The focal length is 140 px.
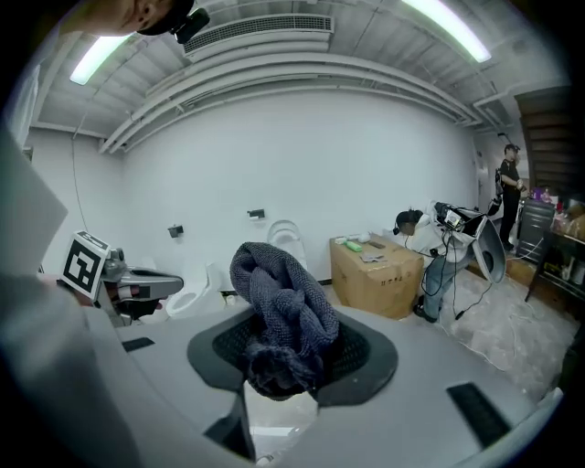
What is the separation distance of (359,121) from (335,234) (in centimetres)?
141.0

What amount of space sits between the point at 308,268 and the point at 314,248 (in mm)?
275

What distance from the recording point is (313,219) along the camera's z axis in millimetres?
1527

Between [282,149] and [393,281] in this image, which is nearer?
[393,281]

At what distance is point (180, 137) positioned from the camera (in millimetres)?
1188

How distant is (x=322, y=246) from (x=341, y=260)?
0.423 metres

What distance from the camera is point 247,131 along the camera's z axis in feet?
4.096

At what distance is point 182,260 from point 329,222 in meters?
1.974

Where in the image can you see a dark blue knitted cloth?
(282, 306)

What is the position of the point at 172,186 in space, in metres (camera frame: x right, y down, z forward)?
(-1.501, -0.598, 1.330)

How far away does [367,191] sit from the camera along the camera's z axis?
1.473 m

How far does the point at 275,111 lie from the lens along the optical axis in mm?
1206

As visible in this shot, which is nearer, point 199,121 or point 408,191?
point 199,121

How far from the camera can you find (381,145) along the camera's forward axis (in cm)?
134.3

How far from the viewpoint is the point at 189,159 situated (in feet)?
4.173

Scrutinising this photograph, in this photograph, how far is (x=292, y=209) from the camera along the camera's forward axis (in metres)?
1.487

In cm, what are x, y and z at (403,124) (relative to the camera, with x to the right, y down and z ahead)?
(148.0, -149.3, 126.3)

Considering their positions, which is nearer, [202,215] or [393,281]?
[393,281]
